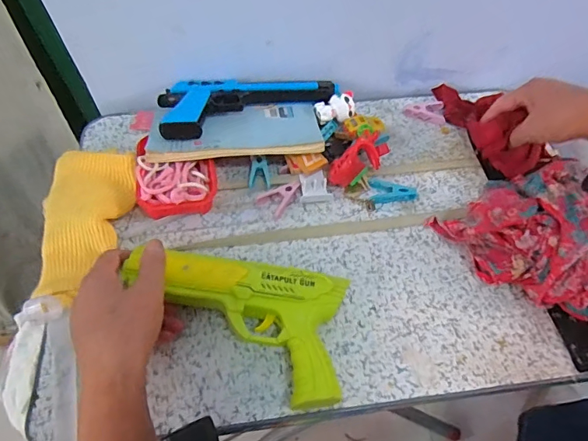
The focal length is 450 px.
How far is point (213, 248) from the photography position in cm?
47.0

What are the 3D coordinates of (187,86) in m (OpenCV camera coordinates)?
(-0.131, -0.165, 0.549)

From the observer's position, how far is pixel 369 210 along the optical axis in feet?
1.657

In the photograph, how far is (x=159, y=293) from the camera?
36.0cm

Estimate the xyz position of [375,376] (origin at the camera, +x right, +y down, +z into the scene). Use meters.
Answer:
(0.073, 0.140, 0.401)

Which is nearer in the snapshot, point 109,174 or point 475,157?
point 109,174

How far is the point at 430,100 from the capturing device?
0.606 m

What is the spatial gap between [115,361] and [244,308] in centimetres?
11.9

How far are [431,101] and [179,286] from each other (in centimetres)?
41.9

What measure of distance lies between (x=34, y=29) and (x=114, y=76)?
0.104m

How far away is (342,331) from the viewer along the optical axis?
1.387ft

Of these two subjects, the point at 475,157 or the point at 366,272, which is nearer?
the point at 366,272

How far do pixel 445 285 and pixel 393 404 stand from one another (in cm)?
13.3

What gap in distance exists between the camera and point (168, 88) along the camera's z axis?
0.561 metres

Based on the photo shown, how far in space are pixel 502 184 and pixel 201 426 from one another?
0.407 m

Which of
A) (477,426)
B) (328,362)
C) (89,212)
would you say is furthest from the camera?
(477,426)

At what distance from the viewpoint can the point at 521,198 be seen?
1.439 feet

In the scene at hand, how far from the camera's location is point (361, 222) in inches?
19.53

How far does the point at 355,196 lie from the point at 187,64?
263 millimetres

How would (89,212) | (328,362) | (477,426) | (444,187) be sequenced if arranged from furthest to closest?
(477,426)
(444,187)
(89,212)
(328,362)

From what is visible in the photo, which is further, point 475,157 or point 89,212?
point 475,157

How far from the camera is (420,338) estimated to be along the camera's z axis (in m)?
0.422

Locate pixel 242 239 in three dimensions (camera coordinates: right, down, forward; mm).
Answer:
(-55, 20, 476)
